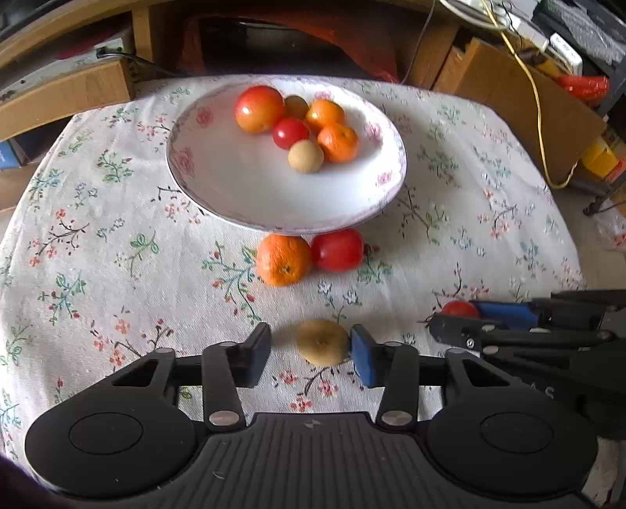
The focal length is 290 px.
**Tell me how far into the scene pixel (501, 392) sits, measured from the camera.**
6.2 cm

**Tell me how far into the scene pixel (187, 317) sits, measured from the camera.**
16.5 cm

**Tell me how far into the scene pixel (536, 185) sits, measured from the camera.**
26.5 cm

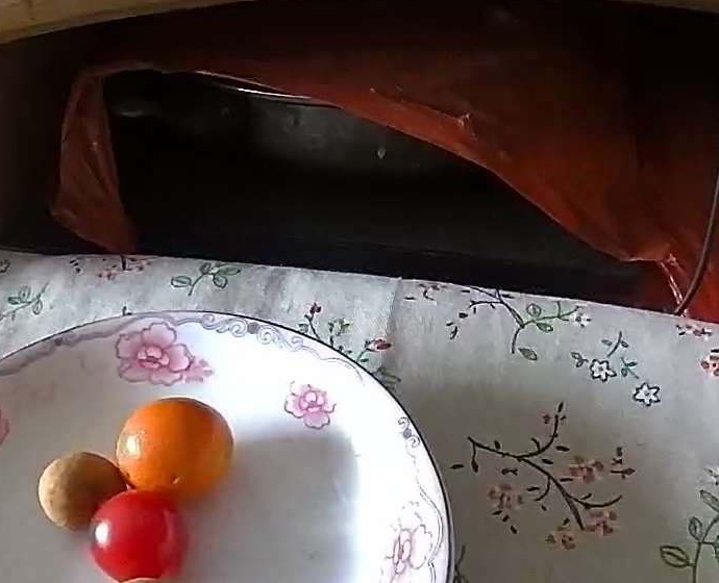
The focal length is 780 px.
**Tell me how far into the scene pixel (236, 187) sits, measured from the camera.**
40.3 cm

**Tell me how far into the scene pixel (703, 101) sits, measured from the camera.**
42.8 cm

**Tell me how far into the scene pixel (453, 379) sits, measured from the camera.**
26.9 cm

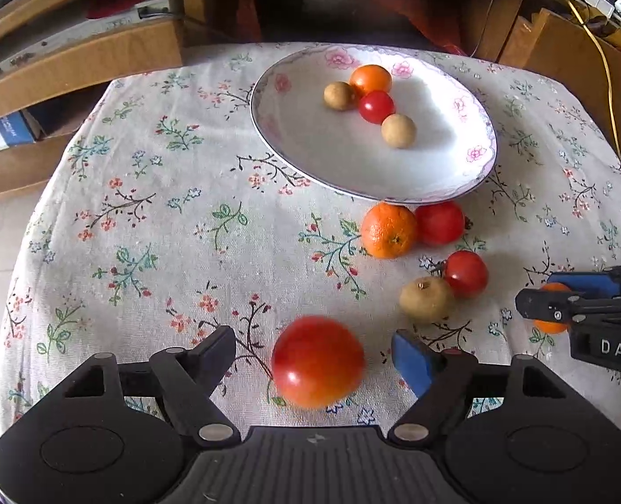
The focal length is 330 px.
**Tell me how far into the scene pixel (235, 371) sits, measured from the camera.**
16.2 cm

**Tell me how far into the scene pixel (482, 23) sits, measured from the camera.**
37.8 cm

**Tell me how far into the scene pixel (286, 43) sits, measured from the camera.**
31.1 cm

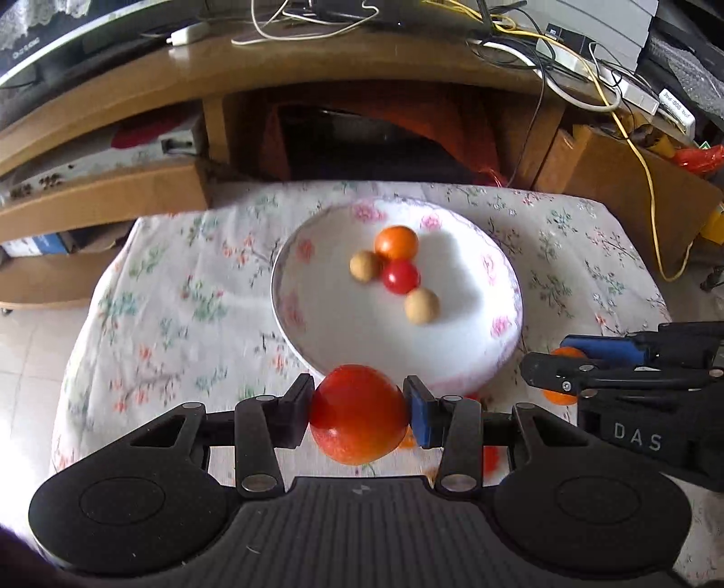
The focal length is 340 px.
**Tell me how far into the scene pixel (132, 390) sits, measured from the camera.**
19.9 cm

**Tell me how far into the scene pixel (409, 31) sits, measured from the camera.**
30.7 cm

**Tell me how far into the scene pixel (187, 424) sits, measured from the camera.**
8.0 cm

